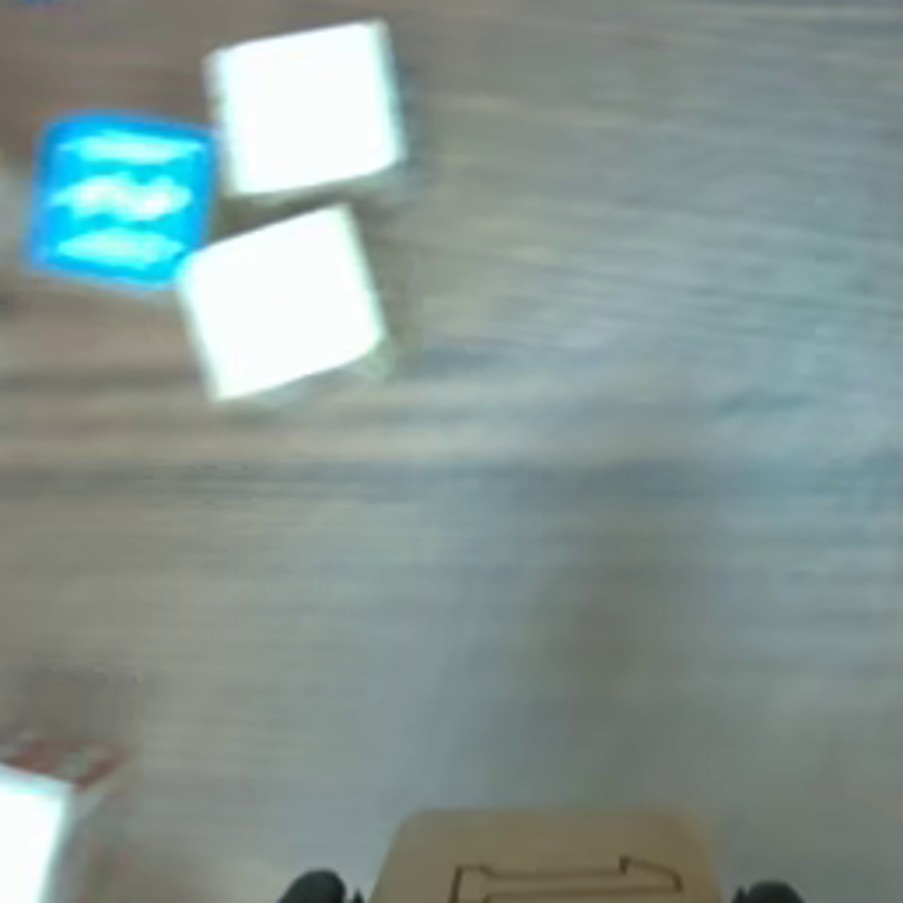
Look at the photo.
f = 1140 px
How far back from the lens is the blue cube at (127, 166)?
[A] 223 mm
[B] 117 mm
A
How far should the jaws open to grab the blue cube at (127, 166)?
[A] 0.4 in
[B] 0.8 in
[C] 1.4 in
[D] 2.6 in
C
